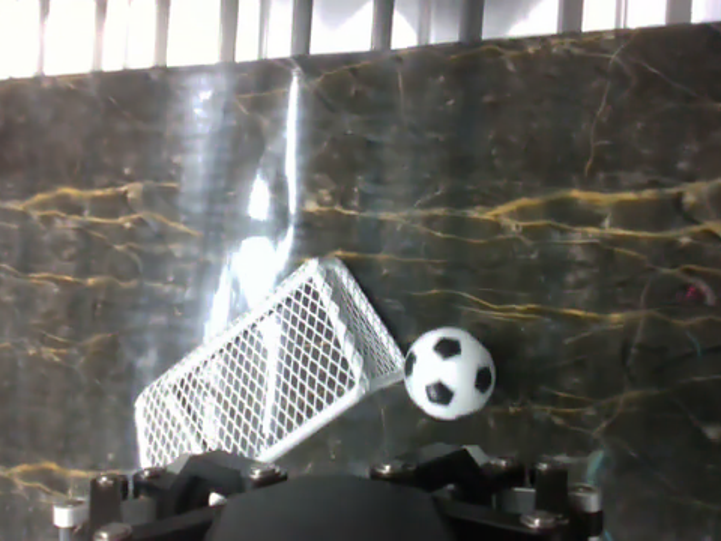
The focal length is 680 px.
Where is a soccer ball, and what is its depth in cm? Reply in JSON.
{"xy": [449, 367], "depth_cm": 25.6}
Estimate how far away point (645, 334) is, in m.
0.262
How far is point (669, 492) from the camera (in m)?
0.258
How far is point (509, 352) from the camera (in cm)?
28.1
